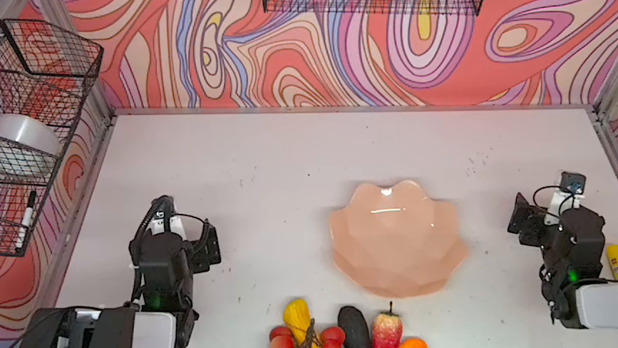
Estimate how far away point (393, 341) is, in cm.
85.0
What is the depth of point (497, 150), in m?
1.171
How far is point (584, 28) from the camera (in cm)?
112.5
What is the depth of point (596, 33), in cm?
114.0
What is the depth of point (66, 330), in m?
0.515
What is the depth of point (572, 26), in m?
1.122
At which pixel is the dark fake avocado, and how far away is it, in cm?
(358, 339), 84.5 cm
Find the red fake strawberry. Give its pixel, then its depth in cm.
(387, 328), 85.3 cm
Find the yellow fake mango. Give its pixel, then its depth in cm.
(297, 314), 87.1 cm
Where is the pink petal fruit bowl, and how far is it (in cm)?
(400, 240), 101.0 cm
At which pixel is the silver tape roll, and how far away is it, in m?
(25, 136), 0.751 m
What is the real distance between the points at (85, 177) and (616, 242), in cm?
111.8
